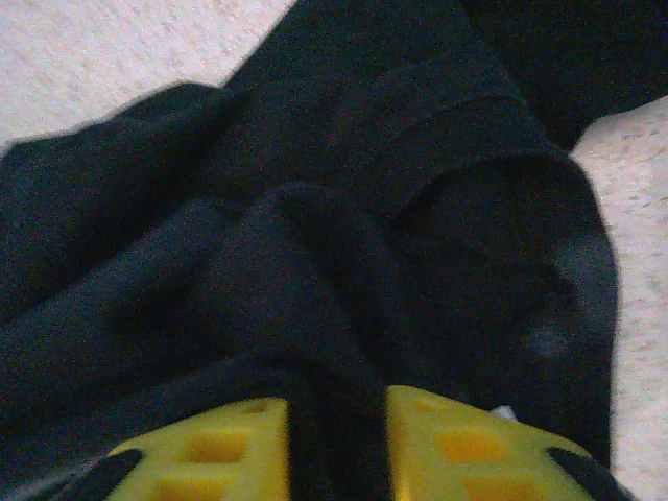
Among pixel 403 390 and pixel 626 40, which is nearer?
pixel 403 390

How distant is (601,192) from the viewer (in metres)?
0.168

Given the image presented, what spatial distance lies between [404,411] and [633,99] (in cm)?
16.3

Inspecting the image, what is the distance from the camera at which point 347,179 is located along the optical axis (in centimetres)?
15.6

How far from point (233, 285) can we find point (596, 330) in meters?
0.136

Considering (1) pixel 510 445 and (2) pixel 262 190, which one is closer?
(1) pixel 510 445

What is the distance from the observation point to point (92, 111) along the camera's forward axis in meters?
0.256

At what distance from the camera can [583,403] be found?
155 millimetres

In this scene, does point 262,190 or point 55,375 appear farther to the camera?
point 262,190

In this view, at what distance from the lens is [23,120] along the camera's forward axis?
0.273 metres

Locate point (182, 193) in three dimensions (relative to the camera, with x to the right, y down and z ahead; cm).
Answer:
(-6.2, -2.5, 16.6)

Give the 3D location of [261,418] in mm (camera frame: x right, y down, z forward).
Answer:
(-13, 30, 74)

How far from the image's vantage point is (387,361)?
0.457 feet

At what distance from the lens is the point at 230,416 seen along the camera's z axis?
0.244ft

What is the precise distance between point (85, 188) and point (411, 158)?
114 millimetres

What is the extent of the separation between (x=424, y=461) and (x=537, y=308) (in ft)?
0.400

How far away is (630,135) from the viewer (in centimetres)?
16.7

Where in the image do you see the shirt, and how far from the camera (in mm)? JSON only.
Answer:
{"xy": [314, 240], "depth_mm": 136}
